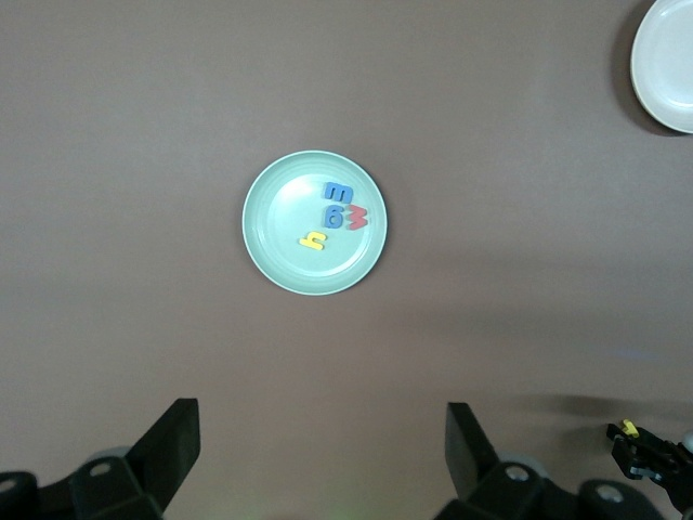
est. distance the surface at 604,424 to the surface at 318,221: 54.3 centimetres.
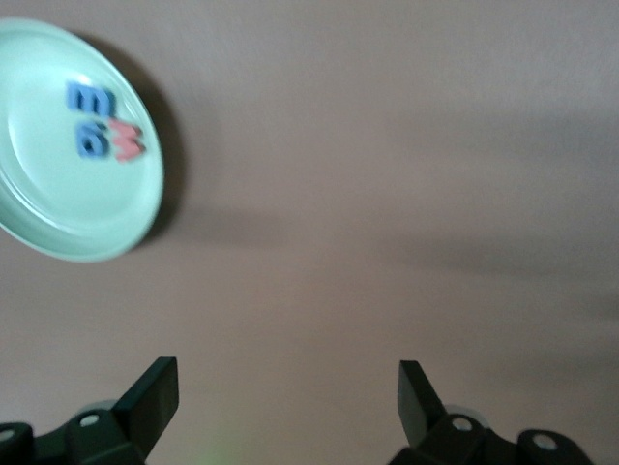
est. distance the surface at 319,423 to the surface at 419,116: 34.6 centimetres.
